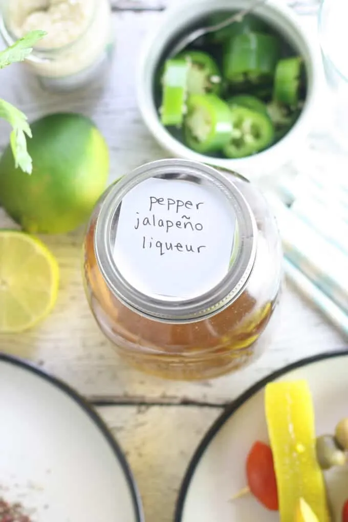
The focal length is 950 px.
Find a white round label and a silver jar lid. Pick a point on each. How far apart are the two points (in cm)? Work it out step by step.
White round label: at (174, 238), depth ≈ 41.8 cm
Silver jar lid: at (175, 240), depth ≈ 41.8 cm
Difference across the image ≈ 0.1 cm
Depth difference = 41.8 - 41.8 = 0.0 cm
Total distance = √(difference across the image² + depth difference²) = √(0.1² + 0.0²) = 0.1 cm
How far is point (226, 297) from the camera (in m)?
0.407
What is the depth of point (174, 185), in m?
0.423
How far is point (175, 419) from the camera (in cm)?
55.3
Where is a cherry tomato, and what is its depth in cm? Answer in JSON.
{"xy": [263, 476], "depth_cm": 51.1}
